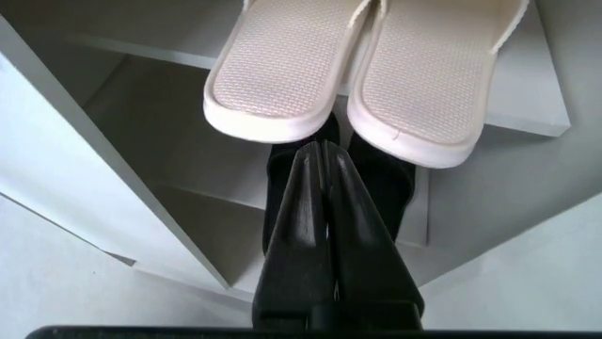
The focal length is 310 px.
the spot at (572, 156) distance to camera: 23.1 cm.
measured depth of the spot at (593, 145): 21.4 cm.
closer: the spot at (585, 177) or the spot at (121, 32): The spot at (585, 177).
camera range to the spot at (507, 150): 32.9 cm.
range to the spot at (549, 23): 28.8 cm.
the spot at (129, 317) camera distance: 65.9 cm.
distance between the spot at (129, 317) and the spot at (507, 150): 75.7 cm.
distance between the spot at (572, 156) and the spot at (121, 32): 38.0 cm.
